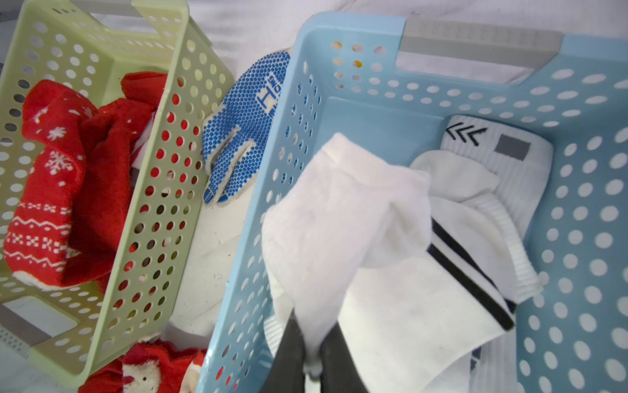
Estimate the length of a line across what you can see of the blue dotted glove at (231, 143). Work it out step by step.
Actual size ≈ 14.4 cm
Edge pixels: (215, 202), (255, 63)
Size in pixels = √((255 − 215)² + (202 − 63)²) = 145 px
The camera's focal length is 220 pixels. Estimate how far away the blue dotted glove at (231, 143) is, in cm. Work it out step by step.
Distance from the camera = focal length × actual size ÷ size in pixels = 220 × 14.4 ÷ 145 = 21.8 cm
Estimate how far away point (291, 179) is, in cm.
18.8
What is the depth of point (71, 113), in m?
0.19
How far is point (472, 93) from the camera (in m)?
0.16
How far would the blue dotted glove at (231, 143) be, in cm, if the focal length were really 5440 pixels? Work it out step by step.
Distance from the camera = focal length × actual size ÷ size in pixels = 5440 × 14.4 ÷ 145 = 540.2 cm
